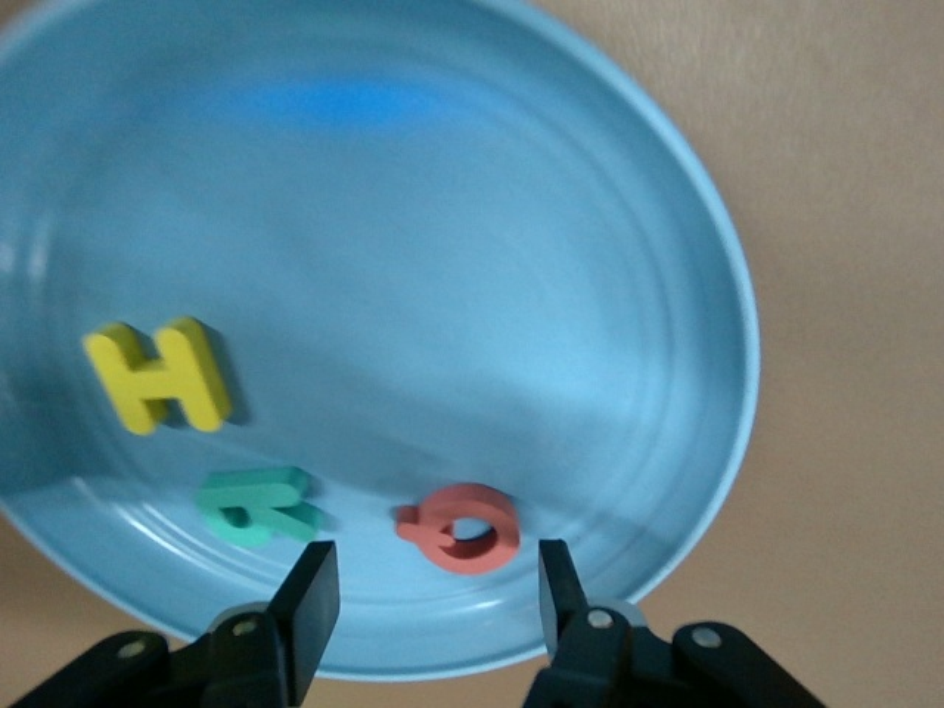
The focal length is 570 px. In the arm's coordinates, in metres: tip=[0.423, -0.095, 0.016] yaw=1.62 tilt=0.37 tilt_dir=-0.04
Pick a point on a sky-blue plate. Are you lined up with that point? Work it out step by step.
Sky-blue plate: at (670, 193)
Going straight down, the gripper lands at: (441, 533)
Gap right in the picture ≈ 0.051 m
Gap up in the picture ≈ 0.104 m
Picture right, in the arm's axes = (cos(yaw), sin(yaw)) = (cos(1.62), sin(1.62)) = (-0.049, 0.999)
Picture up, in the arm's axes = (-sin(yaw), cos(yaw)) = (-0.999, -0.049)
Move = gap right × picture right + gap up × picture up = 0.051 × (-0.049, 0.999) + 0.104 × (-0.999, -0.049) = (-0.106, 0.046) m
New position = tip + move = (0.423, -0.095) + (-0.106, 0.046) = (0.317, -0.049) m
Length of the move = √((-0.106)² + 0.046²) = 0.116 m
Lined up (within 0.02 m)? 0.116 ≥ 0.02, so no
